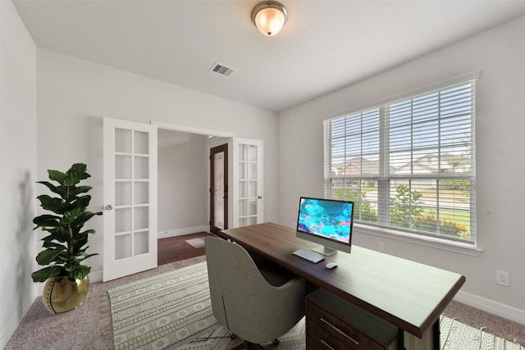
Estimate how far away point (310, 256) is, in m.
1.50
